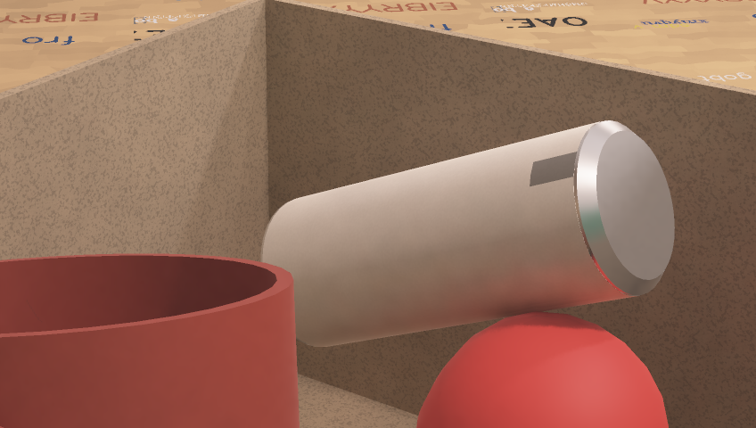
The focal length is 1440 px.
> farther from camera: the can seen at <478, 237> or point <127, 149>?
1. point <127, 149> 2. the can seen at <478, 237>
1. point <127, 149>
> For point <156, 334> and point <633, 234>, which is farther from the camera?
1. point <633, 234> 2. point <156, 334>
1. point <633, 234>
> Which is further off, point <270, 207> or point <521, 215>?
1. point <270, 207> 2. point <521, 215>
1. point <270, 207>
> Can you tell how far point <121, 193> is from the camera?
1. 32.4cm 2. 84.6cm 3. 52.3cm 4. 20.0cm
3. 52.3cm
